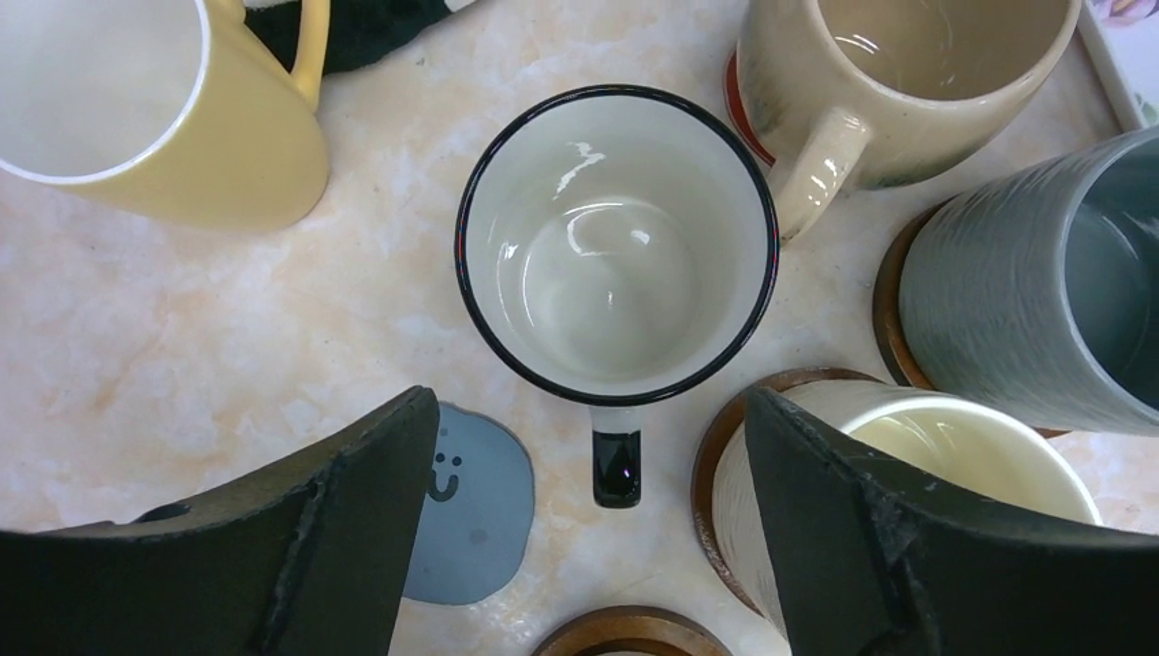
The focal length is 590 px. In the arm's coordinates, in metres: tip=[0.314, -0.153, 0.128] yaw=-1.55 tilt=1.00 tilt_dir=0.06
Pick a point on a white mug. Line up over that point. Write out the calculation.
White mug: pixel (617, 231)
Going straight down, the gripper lands at: (590, 405)
Error right in the picture ~ 0.005 m
Error up in the picture ~ 0.072 m
Picture right, in the arm's axes = (cos(yaw), sin(yaw)) = (cos(-1.55), sin(-1.55)) = (0.021, -1.000)
Picture up, in the arm's axes = (-sin(yaw), cos(yaw)) = (1.000, 0.021)
Move = error right * picture right + error up * picture up = 0.005 * (0.021, -1.000) + 0.072 * (1.000, 0.021) = (0.072, -0.003) m
Target = tip + move = (0.314, -0.153) + (0.072, -0.003) = (0.386, -0.156) m
Length of the move = sqrt(0.072**2 + (-0.003)**2) = 0.072 m
Lined up to begin with (within 0.02 m)? 0.072 >= 0.02, so no
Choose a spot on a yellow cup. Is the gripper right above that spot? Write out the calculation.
Yellow cup: pixel (182, 153)
Going straight down, the gripper lands at: (590, 405)
Error right in the picture ~ -0.125 m
Error up in the picture ~ 0.075 m
Picture right, in the arm's axes = (cos(yaw), sin(yaw)) = (cos(-1.55), sin(-1.55)) = (0.021, -1.000)
Picture up, in the arm's axes = (-sin(yaw), cos(yaw)) = (1.000, 0.021)
Move = error right * picture right + error up * picture up = -0.125 * (0.021, -1.000) + 0.075 * (1.000, 0.021) = (0.072, 0.127) m
Target = tip + move = (0.314, -0.153) + (0.072, 0.127) = (0.386, -0.026) m
Length of the move = sqrt(0.072**2 + 0.127**2) = 0.146 m
Lined up (within 0.02 m)? 0.146 >= 0.02, so no
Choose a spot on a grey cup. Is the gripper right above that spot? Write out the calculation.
Grey cup: pixel (1028, 301)
Going straight down, the gripper lands at: (590, 405)
Error right in the picture ~ 0.130 m
Error up in the picture ~ 0.031 m
Picture right, in the arm's axes = (cos(yaw), sin(yaw)) = (cos(-1.55), sin(-1.55)) = (0.021, -1.000)
Picture up, in the arm's axes = (-sin(yaw), cos(yaw)) = (1.000, 0.021)
Move = error right * picture right + error up * picture up = 0.130 * (0.021, -1.000) + 0.031 * (1.000, 0.021) = (0.034, -0.129) m
Target = tip + move = (0.314, -0.153) + (0.034, -0.129) = (0.348, -0.282) m
Length of the move = sqrt(0.034**2 + (-0.129)**2) = 0.133 m
Lined up (within 0.02 m)? 0.133 >= 0.02, so no
